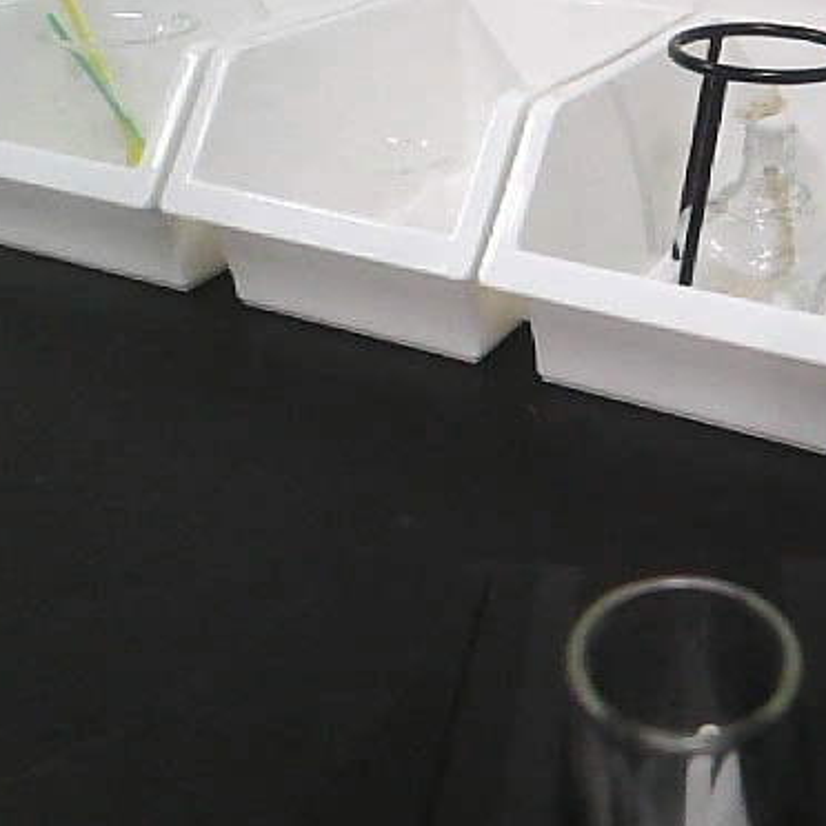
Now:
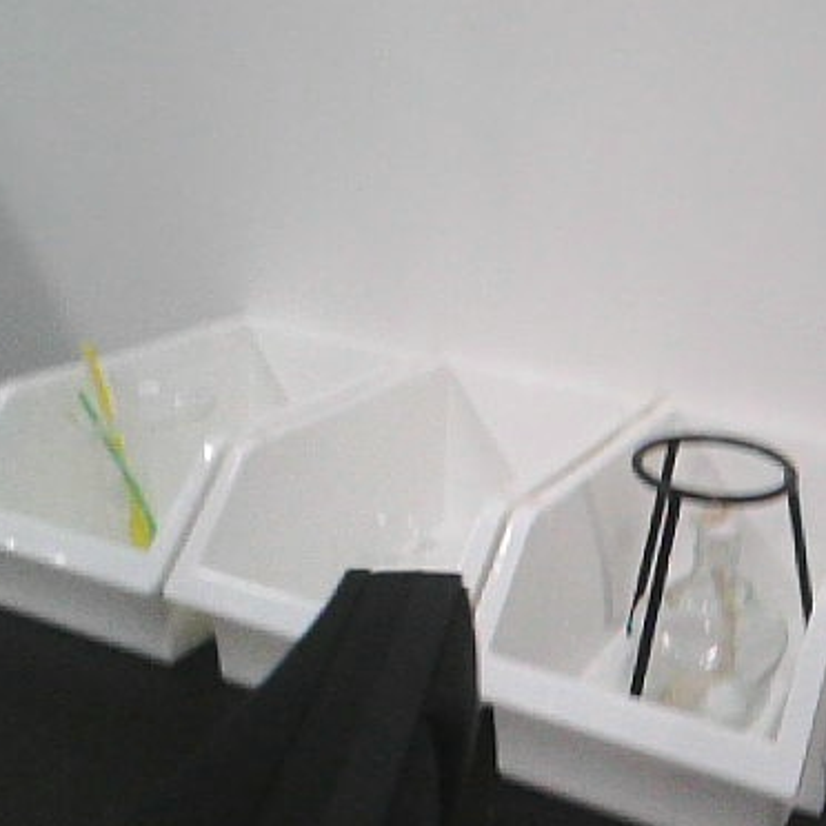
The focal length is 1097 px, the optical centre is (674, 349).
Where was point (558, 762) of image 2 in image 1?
[601, 363]
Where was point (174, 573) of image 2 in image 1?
[168, 187]
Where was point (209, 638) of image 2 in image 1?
[222, 265]
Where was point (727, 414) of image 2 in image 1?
[776, 14]
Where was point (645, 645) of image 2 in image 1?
[690, 241]
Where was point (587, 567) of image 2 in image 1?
[623, 177]
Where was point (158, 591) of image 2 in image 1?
[154, 206]
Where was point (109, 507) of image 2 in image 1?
[102, 142]
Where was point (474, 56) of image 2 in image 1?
out of view
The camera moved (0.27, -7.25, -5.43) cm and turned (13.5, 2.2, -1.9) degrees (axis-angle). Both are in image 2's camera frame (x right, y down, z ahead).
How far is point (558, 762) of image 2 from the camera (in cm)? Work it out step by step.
In image 1: (601, 363)
Lens distortion: small
Without the rotation = (601, 363) rotated by (-13.5, -2.2, 1.9) degrees = (551, 624)
Disparity in y = 624 − 762 = -138 px
Pixels from centre = 624 − 349 = 275 px
Depth = (focal length × move down − pixels from centre × move ahead) ÷ disparity = (1097 × (-7.25) − 275 × (-5.43)) ÷ (-138) = (-7953.25 − (-1493.25)) ÷ (-138) = -6460 ÷ (-138) = 46.8 cm
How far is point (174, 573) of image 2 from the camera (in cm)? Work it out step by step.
In image 1: (168, 187)
Lens distortion: small
Without the rotation = (168, 187) rotated by (-13.5, -2.2, 1.9) degrees = (122, 429)
Disparity in y = 429 − 573 = -144 px
Pixels from centre = 429 − 349 = 80 px
Depth = (focal length × move down − pixels from centre × move ahead) ÷ disparity = (1097 × (-7.25) − 80 × (-5.43)) ÷ (-144) = (-7953.25 − (-434.4)) ÷ (-144) = -7518.85 ÷ (-144) = 52.2 cm
